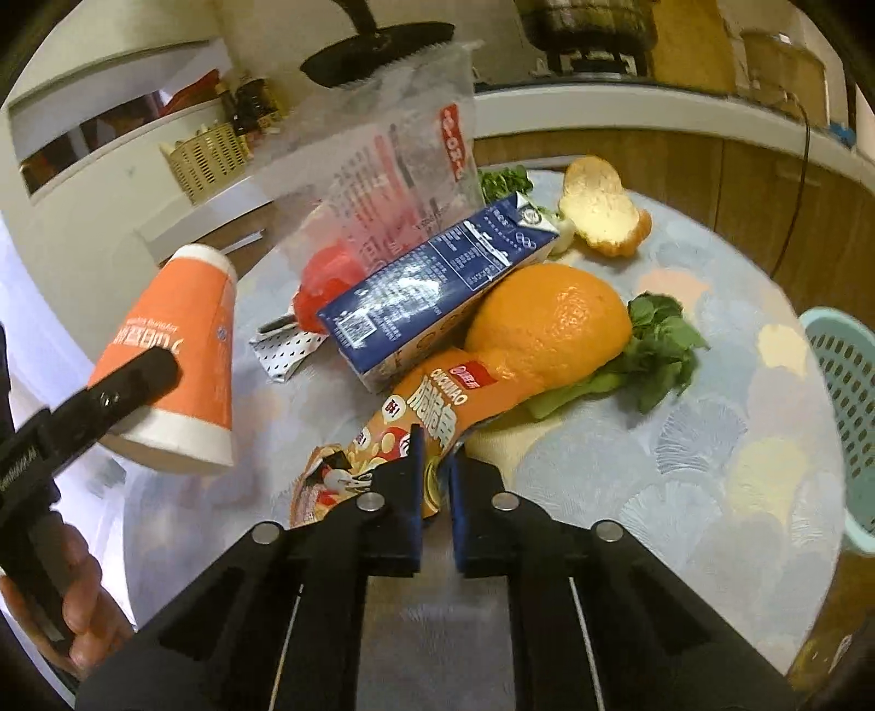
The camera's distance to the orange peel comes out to 13.6 centimetres.
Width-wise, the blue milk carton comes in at 4.1 centimetres.
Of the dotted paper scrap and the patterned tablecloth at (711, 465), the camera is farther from the dotted paper scrap.
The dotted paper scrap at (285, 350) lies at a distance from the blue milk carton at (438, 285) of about 14.6 centimetres.
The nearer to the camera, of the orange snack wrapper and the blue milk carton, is the orange snack wrapper.
